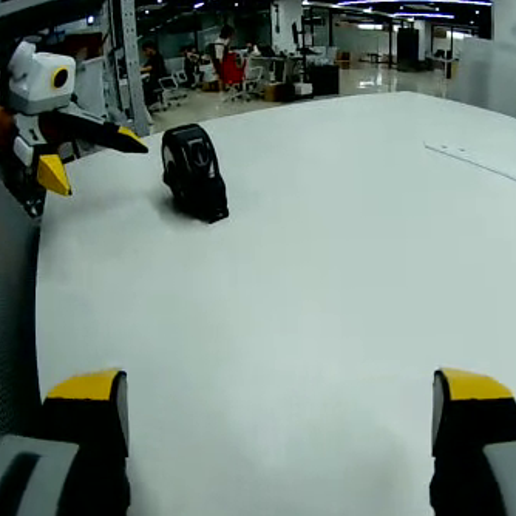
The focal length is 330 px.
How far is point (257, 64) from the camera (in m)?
4.856
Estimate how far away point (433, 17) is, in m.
5.000
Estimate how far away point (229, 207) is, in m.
0.346
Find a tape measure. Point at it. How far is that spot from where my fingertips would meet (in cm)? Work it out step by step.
Where the fingertips would meet: pixel (292, 370), depth ≈ 12.5 cm
Tape measure: pixel (193, 172), depth ≈ 31.4 cm
Forward = object depth - fingertip depth = 31.4 - 12.5 = 18.9 cm
Right of the fingertips ≈ -9.2 cm
Down from the fingertips ≈ -11.1 cm
Distance = sqrt(forward^2 + right^2 + down^2) = sqrt(18.9^2 + (-9.2)^2 + (-11.1)^2) = 23.8 cm
